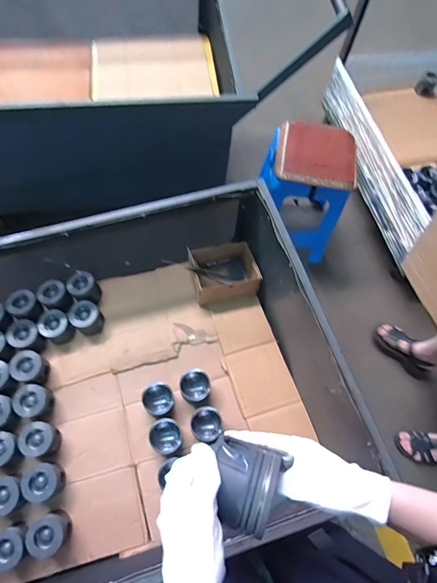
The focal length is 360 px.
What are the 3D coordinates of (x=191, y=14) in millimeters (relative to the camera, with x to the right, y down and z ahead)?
(-113, -1118, 1474)

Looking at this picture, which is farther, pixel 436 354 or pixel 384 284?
pixel 384 284

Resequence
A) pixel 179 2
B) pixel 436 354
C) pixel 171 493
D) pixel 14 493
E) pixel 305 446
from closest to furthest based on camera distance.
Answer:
pixel 171 493
pixel 305 446
pixel 14 493
pixel 436 354
pixel 179 2

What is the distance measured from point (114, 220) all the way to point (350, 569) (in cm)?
82.8

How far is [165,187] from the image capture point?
1310 millimetres

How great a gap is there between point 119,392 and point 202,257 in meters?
0.493

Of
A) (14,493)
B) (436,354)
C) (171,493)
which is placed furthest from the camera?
(436,354)

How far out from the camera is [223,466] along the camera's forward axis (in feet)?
1.179

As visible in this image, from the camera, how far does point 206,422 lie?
94.9 cm

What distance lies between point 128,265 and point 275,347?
52.2cm

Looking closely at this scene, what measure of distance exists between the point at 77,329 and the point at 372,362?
1145 mm

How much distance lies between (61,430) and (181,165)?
37.24 inches

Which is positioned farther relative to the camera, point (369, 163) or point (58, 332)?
point (369, 163)

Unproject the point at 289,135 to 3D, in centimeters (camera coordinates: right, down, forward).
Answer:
(25.0, -55.6, 130.3)

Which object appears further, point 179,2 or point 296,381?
point 179,2

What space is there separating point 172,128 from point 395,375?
124.3cm

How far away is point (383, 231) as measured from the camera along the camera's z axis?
1552 millimetres

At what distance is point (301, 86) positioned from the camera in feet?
5.809

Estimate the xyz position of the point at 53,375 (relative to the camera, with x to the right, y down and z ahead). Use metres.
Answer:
(-0.489, 0.249, 1.021)

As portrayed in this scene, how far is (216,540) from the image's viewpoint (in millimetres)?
306

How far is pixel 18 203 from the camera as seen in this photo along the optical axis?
1.380 m

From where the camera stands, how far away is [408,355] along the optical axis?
1.380m

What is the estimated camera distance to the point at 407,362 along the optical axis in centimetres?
142.4
